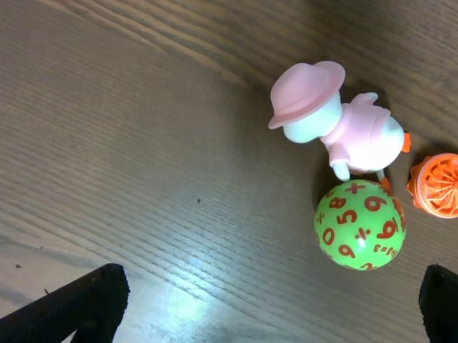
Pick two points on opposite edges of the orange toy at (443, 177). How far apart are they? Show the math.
Physical size ≈ 5.1 cm
Endpoints: (443, 153), (443, 217)
Apparent size = 217 - 153 = 64 px
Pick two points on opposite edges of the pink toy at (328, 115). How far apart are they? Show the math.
Physical size ≈ 10.2 cm
Endpoints: (280, 76), (388, 164)
Apparent size = sqrt((388 - 280)^2 + (164 - 76)^2) = 139 px
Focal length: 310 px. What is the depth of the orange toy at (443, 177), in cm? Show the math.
Distance from the camera = focal length * physical size / apparent size = 310 * 5.1 / 64 = 24.7 cm
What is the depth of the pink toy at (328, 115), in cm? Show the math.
Distance from the camera = focal length * physical size / apparent size = 310 * 10.2 / 139 = 22.7 cm
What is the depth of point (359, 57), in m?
0.26
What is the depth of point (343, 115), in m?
0.23
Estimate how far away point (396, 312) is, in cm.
27.1
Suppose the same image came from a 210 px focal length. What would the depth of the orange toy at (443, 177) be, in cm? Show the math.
Distance from the camera = focal length * physical size / apparent size = 210 * 5.1 / 64 = 16.7 cm
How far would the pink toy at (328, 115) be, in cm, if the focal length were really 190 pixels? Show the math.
Distance from the camera = focal length * physical size / apparent size = 190 * 10.2 / 139 = 13.9 cm
